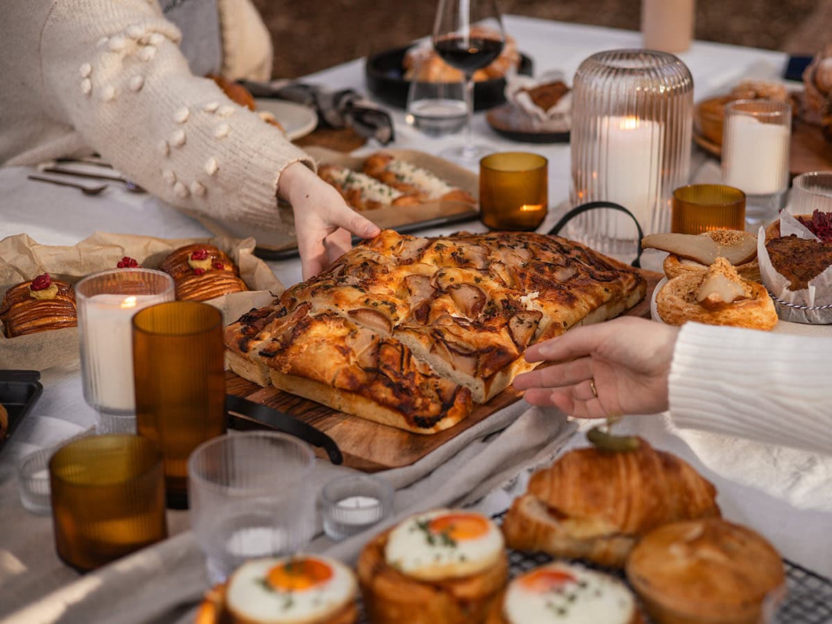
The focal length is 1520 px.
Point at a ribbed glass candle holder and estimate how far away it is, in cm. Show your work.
Location: (629, 143)
Endpoints: (612, 254), (642, 50)
Span in pixels = √((642 − 612)² + (254 − 50)²) = 206 px
Physical span ≈ 21.1 cm
Distance = focal length × physical span / span in pixels = 1520 × 21.1 / 206 = 155.7 cm
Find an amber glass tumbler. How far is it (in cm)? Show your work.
Location: (178, 384)
Endpoints: (178, 301), (179, 507)
Span in pixels = √((179 − 178)² + (507 − 301)²) = 206 px
Physical span ≈ 14.7 cm
Distance = focal length × physical span / span in pixels = 1520 × 14.7 / 206 = 108.5 cm
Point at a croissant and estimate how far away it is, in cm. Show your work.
Location: (606, 503)
Endpoints: (503, 525), (711, 483)
Span in pixels = √((711 − 503)² + (525 − 483)²) = 212 px
Physical span ≈ 14.4 cm
Distance = focal length × physical span / span in pixels = 1520 × 14.4 / 212 = 103.2 cm
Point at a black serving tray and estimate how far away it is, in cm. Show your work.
Location: (398, 87)
Endpoints: (365, 74), (531, 74)
Span in pixels = 531 − 365 = 166 px
Physical span ≈ 22.3 cm
Distance = focal length × physical span / span in pixels = 1520 × 22.3 / 166 = 204.2 cm
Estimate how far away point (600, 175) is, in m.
1.569
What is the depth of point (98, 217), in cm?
168.8
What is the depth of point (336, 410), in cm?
125.1
